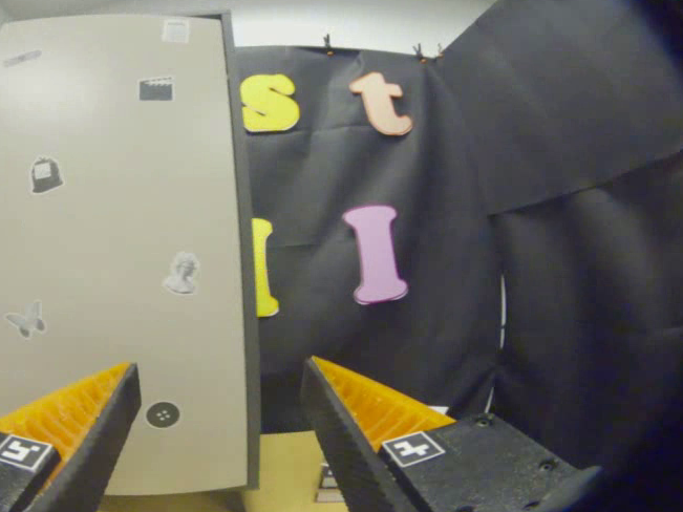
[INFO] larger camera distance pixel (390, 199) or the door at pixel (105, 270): pixel (390, 199)
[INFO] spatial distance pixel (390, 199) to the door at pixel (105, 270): 80.6 cm
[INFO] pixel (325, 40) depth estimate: 103.5 cm
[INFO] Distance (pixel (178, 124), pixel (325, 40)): 101.2 cm
